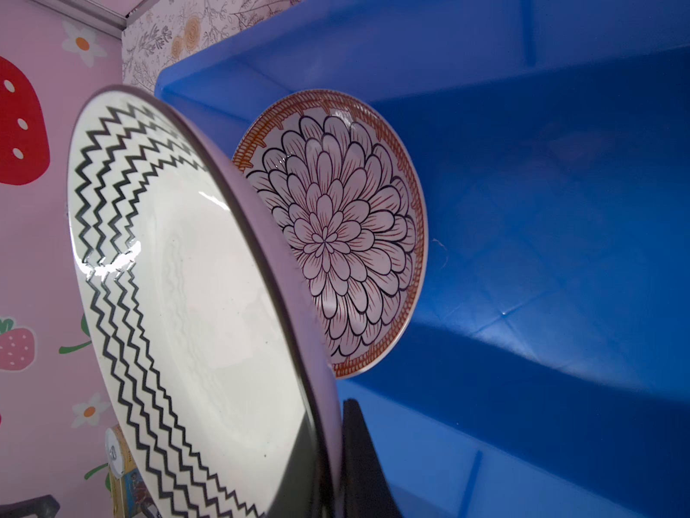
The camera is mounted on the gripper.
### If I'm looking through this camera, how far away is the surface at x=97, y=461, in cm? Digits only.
58.8

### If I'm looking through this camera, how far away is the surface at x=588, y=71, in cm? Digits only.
15.4

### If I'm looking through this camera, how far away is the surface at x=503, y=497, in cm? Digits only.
16.1

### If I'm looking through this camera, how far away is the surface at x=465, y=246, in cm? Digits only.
19.5

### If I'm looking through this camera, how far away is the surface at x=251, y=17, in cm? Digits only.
30.1

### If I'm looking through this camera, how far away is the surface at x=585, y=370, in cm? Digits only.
16.6

